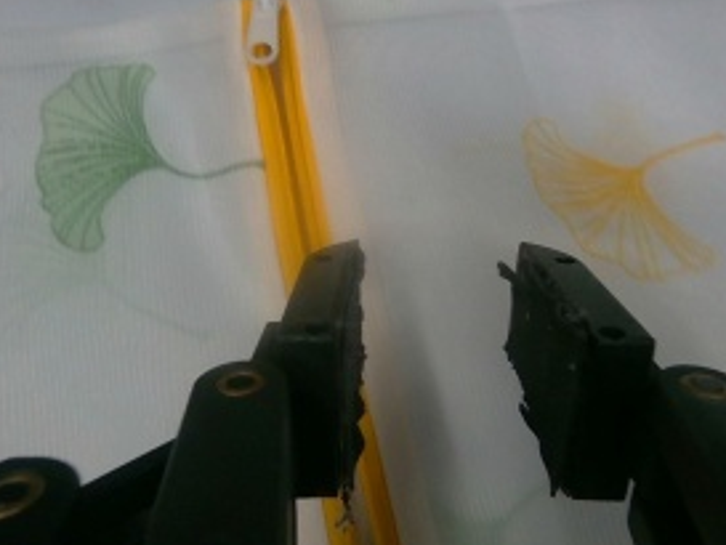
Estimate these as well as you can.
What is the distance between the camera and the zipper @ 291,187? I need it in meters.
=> 0.150 m
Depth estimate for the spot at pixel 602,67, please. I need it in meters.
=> 0.166 m
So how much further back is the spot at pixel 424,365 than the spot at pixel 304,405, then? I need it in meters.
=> 0.064 m
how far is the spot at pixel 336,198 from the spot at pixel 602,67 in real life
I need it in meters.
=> 0.088 m
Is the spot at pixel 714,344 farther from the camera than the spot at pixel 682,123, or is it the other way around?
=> the spot at pixel 682,123
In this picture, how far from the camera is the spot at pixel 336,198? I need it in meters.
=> 0.151 m
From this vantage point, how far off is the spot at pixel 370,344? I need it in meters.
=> 0.141 m
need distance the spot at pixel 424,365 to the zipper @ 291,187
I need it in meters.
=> 0.056 m
